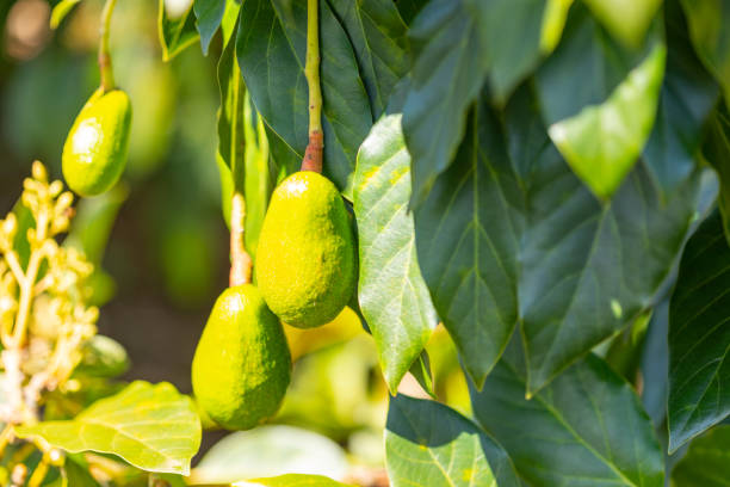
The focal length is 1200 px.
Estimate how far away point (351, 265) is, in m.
0.632
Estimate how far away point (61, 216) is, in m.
0.857
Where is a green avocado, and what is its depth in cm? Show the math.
Position in the image: (307, 252)
Edges: (305, 171), (307, 327)
Span in pixels = sqrt((307 - 305)^2 + (327 - 171)^2) = 156 px
True span: about 8.1 cm
Distance from the camera = focal length * true span / span in pixels = 1200 * 8.1 / 156 = 62.3 cm
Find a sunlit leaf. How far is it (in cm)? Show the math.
Position in the image: (390, 251)
Edges: (378, 122), (395, 389)
Span in pixels = sqrt((395 - 378)^2 + (389 - 122)^2) = 268 px
True span: about 13.5 cm
Distance from the camera = focal length * true span / span in pixels = 1200 * 13.5 / 268 = 60.4 cm
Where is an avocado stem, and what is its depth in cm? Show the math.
Position in the image: (239, 244)
Edges: (236, 191), (240, 284)
Span in pixels = sqrt((240 - 236)^2 + (284 - 191)^2) = 93 px
True span: about 5.5 cm
Distance from the camera = focal length * true span / span in pixels = 1200 * 5.5 / 93 = 71.0 cm
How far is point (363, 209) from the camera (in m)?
0.612
